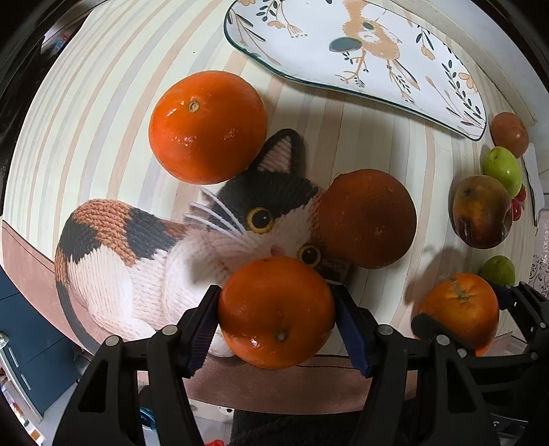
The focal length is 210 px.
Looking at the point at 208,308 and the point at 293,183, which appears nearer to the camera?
the point at 208,308

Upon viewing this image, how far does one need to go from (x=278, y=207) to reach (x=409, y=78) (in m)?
0.177

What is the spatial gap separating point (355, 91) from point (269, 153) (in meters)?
0.070

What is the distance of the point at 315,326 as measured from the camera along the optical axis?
0.305 feet

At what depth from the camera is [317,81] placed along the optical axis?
0.343 feet

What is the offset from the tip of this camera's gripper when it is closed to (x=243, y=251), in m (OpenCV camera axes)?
(-0.020, -0.023, 0.000)

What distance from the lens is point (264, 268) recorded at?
10.2cm

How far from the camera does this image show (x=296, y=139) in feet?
0.425

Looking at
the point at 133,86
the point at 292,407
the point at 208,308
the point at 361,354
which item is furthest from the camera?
the point at 292,407

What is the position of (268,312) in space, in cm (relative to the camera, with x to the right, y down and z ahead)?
(-0.3, 3.6, 9.0)

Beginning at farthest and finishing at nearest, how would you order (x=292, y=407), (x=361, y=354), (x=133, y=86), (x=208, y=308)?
(x=292, y=407), (x=133, y=86), (x=208, y=308), (x=361, y=354)

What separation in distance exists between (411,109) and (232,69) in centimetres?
13.6

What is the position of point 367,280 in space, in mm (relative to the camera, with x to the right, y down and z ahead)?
(66, 34, 138)

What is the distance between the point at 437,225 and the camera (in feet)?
0.465

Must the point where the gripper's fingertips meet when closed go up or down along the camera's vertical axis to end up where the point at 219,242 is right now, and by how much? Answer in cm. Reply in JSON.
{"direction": "up", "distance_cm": 2.9}

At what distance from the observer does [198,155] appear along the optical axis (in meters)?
0.086

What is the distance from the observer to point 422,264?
142 mm

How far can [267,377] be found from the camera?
0.448 ft

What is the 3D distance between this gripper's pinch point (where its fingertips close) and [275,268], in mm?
33

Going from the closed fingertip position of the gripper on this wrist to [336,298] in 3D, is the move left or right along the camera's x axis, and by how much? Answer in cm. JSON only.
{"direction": "right", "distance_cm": 3.3}

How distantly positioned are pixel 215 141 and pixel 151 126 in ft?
0.126

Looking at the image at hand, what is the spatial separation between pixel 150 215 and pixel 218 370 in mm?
125

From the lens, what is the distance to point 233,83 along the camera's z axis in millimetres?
83

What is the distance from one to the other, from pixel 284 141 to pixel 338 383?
0.196 meters

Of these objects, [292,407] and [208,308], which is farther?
[292,407]

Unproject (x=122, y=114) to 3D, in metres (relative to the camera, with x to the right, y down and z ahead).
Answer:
(-0.125, -0.097, 0.118)
